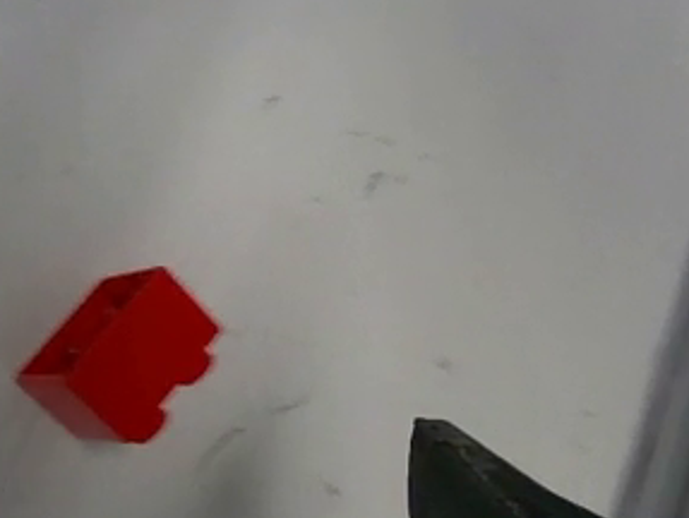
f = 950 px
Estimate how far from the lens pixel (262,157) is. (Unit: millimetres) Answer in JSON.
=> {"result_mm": 241}
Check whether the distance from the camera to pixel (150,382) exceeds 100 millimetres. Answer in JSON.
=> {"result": true}
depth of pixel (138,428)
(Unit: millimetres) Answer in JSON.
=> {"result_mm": 180}
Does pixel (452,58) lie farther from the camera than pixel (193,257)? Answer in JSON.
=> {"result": true}
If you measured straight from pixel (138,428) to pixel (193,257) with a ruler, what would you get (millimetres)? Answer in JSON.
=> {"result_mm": 56}
